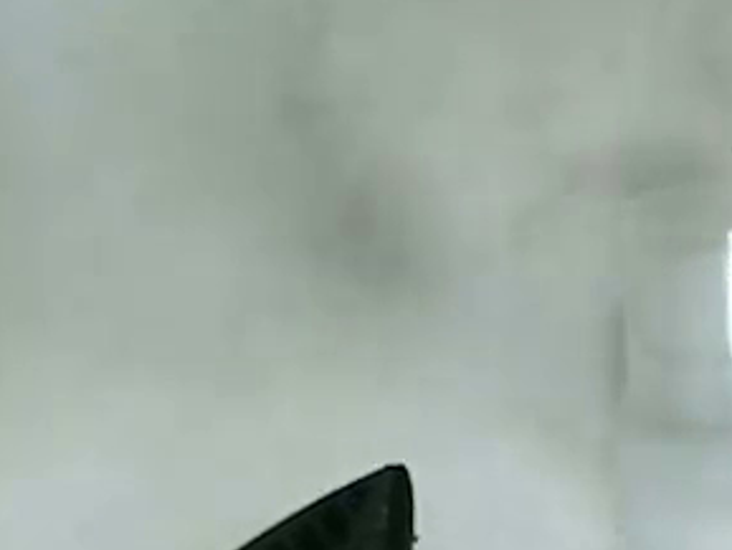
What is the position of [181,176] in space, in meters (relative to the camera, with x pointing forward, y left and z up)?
(0.139, 0.022, 0.012)

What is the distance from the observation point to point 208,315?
0.146 metres

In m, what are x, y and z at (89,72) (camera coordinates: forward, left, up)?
(0.136, 0.031, 0.023)

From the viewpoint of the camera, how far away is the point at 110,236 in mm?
143

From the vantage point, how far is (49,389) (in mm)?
151

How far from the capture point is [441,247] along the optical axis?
14.1 centimetres

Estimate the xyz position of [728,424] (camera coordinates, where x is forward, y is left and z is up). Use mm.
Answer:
(148, -48, -20)

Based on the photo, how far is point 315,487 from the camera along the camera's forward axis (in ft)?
0.510

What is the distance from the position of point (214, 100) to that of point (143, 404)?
0.042m

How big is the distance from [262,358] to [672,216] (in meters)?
0.055

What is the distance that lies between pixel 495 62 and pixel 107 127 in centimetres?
4.6

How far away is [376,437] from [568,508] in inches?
1.12

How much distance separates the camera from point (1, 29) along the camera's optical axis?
5.29 inches

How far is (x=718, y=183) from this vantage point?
13.6 centimetres

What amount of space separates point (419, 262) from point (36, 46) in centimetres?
5.0

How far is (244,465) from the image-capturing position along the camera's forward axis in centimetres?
15.4

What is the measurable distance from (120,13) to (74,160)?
0.018 m

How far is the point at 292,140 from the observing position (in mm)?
137
